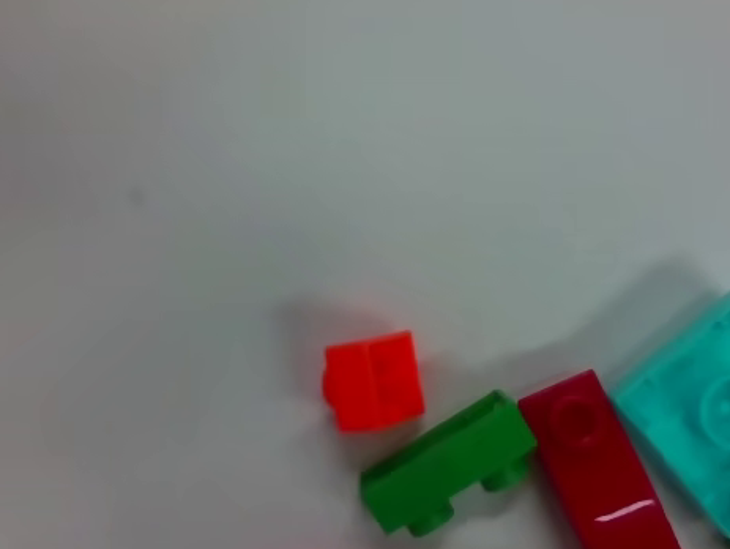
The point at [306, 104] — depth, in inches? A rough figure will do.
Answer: approximately 7 in
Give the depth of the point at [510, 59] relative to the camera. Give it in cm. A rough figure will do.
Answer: approximately 18 cm
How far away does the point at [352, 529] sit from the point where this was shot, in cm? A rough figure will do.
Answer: approximately 18 cm
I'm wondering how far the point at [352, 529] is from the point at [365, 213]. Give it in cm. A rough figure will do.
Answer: approximately 6 cm
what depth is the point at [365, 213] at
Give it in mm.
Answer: approximately 182 mm
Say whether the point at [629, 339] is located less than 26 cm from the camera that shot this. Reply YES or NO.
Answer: YES
